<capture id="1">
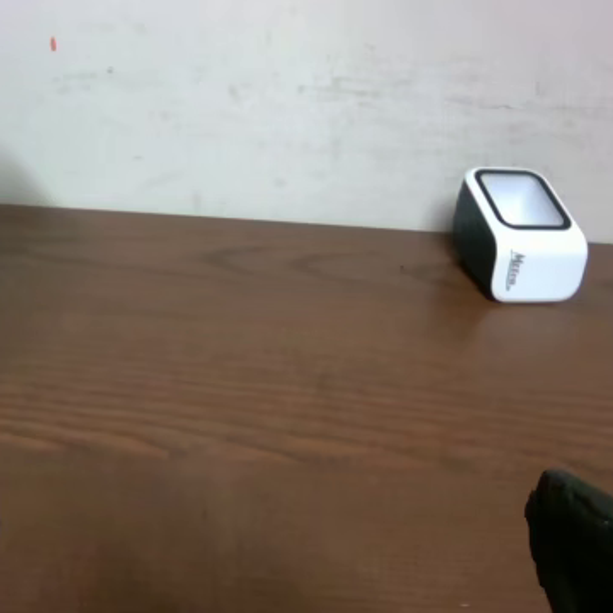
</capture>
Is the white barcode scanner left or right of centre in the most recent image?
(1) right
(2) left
1
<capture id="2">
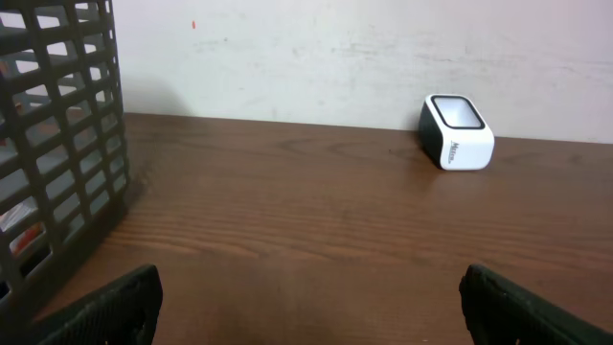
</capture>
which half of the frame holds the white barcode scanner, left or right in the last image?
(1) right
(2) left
1
